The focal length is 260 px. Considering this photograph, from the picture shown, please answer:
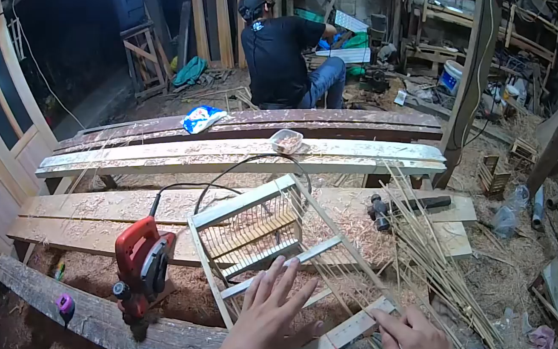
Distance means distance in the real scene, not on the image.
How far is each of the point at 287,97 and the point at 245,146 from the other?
0.726m

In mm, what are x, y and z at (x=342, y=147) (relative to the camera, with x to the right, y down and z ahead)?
(221, -97, 890)

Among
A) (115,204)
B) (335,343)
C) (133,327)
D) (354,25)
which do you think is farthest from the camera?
(354,25)

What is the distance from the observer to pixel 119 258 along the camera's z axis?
1.599ft

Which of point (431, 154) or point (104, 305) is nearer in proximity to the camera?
point (104, 305)

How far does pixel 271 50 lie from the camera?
1.400 meters

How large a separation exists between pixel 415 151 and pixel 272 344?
0.831 metres

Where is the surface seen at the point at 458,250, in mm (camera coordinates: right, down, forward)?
(495, 200, 576)

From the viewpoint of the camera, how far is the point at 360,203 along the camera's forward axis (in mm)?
708

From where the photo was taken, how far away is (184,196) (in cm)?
78.1

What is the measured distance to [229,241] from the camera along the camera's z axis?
1.720ft

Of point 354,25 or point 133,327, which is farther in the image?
point 354,25

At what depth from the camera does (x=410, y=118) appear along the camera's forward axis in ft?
3.179

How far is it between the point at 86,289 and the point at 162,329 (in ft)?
3.093

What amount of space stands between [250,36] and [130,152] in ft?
3.090

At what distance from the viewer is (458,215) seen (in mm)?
657

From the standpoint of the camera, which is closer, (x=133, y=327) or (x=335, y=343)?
(x=335, y=343)

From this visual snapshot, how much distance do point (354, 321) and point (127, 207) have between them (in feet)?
2.550

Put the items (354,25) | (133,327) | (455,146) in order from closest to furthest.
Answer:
(133,327), (455,146), (354,25)

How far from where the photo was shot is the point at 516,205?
1.101m

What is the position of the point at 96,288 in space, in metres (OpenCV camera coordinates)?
(-0.950, 0.551, 1.007)

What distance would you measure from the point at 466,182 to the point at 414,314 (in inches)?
65.81

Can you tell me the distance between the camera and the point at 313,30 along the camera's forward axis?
4.557 ft
